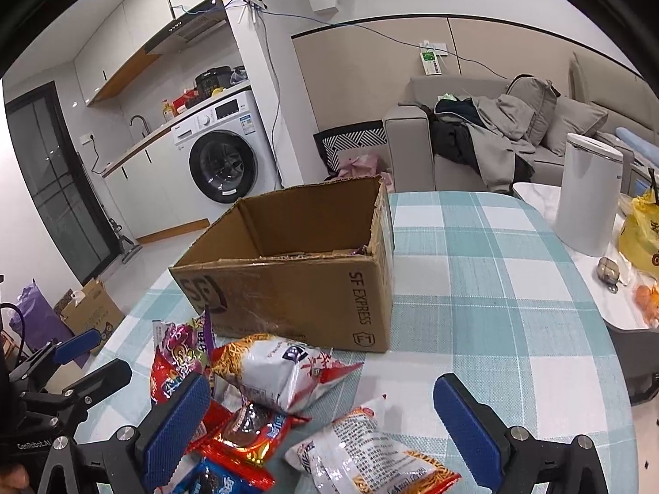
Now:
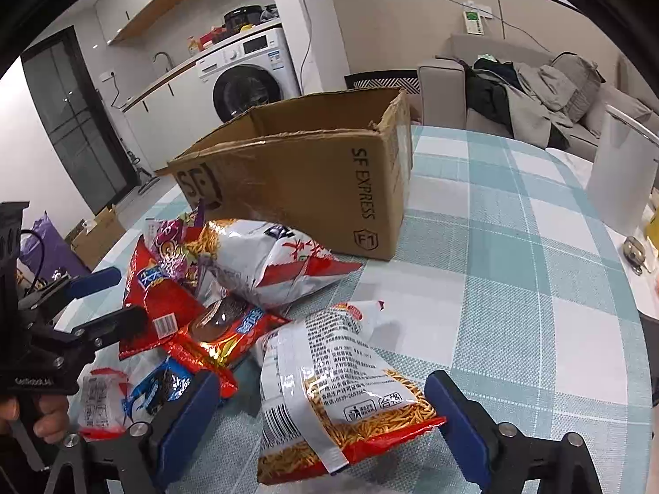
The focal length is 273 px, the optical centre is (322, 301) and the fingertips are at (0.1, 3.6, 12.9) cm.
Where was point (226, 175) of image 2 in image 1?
[231, 287]
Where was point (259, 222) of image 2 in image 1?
[273, 340]
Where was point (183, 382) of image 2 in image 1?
[225, 481]
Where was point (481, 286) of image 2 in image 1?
[466, 362]
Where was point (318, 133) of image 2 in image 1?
[318, 259]
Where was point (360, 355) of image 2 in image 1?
[385, 447]
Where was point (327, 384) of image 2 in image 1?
[371, 477]
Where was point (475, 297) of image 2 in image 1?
[462, 373]
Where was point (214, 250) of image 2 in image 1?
[238, 372]
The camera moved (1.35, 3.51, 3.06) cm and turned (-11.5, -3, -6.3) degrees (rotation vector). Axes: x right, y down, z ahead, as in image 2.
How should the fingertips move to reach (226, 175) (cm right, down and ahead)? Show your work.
Match in image 1: (231, 287)
Lens distortion: too large to triangulate
Depth by eye ≈ 18.5 cm
Right of the camera ≈ -7.4 cm
Down from the camera ≈ -9.8 cm
Offset = (right, down, depth) - fingertips = (-7.4, -9.8, 18.5) - (0.1, 3.6, 12.9) = (-7.5, -13.4, 5.6) cm
Is that point where the fingertips would close? no
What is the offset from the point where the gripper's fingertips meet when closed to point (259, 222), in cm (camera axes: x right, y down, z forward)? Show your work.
Match in image 1: (273, 340)
Lens distortion: too large to triangulate
Depth by eye ≈ 15.5 cm
Right of the camera ≈ -3.8 cm
Down from the camera ≈ -4.7 cm
Offset = (right, down, depth) - fingertips = (-3.8, -4.7, 15.5) - (0.1, 3.6, 12.9) = (-3.9, -8.3, 2.6) cm
Is that point where the fingertips would close? no
